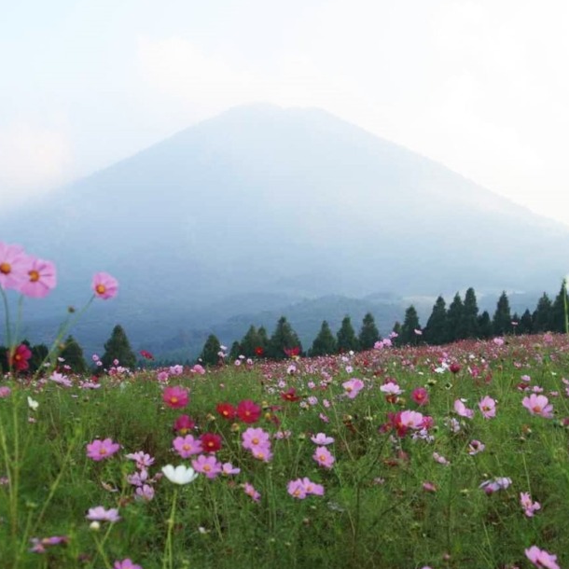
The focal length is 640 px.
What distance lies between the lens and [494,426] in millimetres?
4106

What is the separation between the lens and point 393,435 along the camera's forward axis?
3.97 meters

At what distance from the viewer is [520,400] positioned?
4.90 m

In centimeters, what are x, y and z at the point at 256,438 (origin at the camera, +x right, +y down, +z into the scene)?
(-12, 67, 278)

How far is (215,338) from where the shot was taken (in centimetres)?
2843

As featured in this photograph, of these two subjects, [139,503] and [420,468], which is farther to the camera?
[420,468]

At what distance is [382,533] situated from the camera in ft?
8.80

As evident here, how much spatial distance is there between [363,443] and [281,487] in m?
1.22

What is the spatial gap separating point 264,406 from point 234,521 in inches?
42.1

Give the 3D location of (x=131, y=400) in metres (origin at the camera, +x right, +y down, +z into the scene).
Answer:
(-1.14, 0.86, 4.74)

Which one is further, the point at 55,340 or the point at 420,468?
the point at 420,468

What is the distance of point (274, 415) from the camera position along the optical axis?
368 centimetres

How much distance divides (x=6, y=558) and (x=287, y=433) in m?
1.64

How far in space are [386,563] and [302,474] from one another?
1046mm

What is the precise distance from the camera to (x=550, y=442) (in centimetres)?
379

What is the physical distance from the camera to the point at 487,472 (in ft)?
11.1

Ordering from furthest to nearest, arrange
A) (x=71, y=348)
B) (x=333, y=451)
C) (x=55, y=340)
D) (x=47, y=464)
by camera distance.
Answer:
1. (x=71, y=348)
2. (x=333, y=451)
3. (x=47, y=464)
4. (x=55, y=340)

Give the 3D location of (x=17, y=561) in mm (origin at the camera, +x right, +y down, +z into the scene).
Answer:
(-721, 746, 1717)

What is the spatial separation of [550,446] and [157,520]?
6.64 ft

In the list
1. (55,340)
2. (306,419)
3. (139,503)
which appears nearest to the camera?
(55,340)

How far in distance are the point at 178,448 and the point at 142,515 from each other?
370 mm

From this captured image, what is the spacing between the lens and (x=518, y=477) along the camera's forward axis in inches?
136

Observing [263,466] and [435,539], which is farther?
[263,466]
